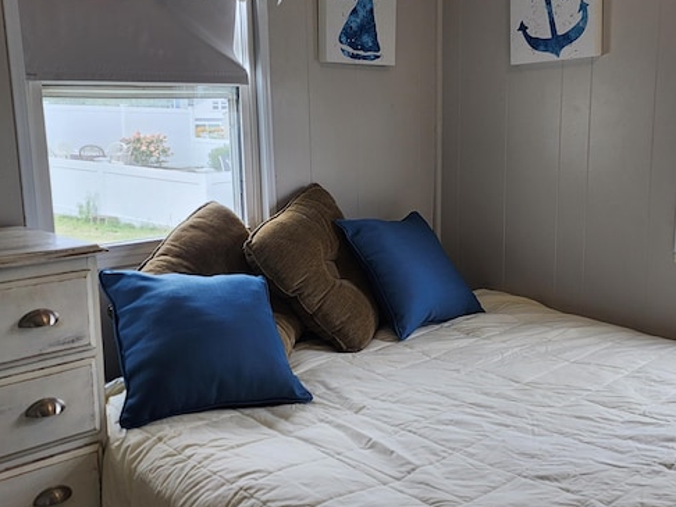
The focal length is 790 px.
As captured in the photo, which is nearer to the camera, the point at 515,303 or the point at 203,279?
the point at 203,279

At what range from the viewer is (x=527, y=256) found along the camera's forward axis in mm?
3044

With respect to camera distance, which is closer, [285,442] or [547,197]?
[285,442]

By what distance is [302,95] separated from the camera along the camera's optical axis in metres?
2.85

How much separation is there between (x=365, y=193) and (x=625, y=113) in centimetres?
99

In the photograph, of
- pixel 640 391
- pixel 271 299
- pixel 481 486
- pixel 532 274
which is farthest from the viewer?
pixel 532 274

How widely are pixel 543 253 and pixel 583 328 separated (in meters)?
0.46

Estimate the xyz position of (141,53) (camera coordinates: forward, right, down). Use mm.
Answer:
(2401, -588, -599)

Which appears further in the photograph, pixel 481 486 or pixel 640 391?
pixel 640 391

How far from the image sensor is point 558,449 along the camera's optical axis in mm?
1699

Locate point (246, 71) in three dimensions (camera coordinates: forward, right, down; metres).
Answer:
(2.70, -0.31, -0.61)

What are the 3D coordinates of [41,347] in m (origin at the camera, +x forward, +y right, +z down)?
(1.77, -0.66, 0.21)

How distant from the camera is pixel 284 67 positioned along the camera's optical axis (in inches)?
110

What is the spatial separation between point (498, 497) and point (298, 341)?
1.13 metres

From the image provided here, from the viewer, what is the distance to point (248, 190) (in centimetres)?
279

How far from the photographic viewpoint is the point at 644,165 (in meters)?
2.62

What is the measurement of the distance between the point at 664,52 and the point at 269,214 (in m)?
1.40

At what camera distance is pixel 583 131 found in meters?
2.79

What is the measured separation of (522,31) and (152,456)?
2019mm

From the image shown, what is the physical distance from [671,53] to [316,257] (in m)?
1.30

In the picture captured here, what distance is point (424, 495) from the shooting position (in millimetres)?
1514

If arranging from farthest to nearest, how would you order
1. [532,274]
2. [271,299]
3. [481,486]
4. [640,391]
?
[532,274]
[271,299]
[640,391]
[481,486]

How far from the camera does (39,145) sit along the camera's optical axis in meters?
2.26
